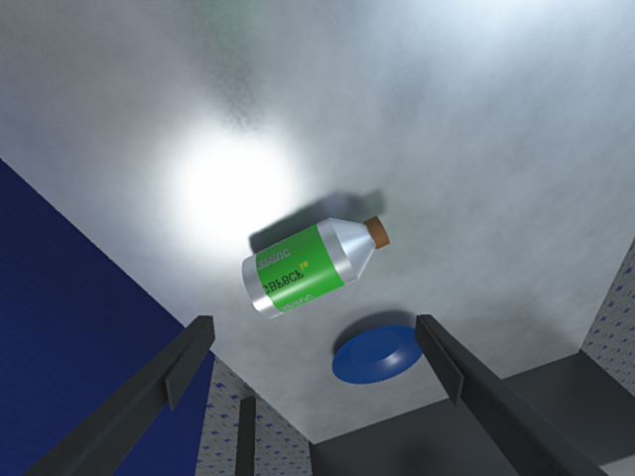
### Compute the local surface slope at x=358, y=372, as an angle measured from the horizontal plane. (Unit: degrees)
30

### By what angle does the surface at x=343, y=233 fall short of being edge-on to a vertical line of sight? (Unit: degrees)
21

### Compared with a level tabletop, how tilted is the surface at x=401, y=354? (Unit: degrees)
28

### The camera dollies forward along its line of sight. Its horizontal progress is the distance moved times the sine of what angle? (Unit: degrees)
35

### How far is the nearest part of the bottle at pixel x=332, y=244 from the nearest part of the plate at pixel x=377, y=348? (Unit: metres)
0.13

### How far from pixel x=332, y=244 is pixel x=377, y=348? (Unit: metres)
0.27

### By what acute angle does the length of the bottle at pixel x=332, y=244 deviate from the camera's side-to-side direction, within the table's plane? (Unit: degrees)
25

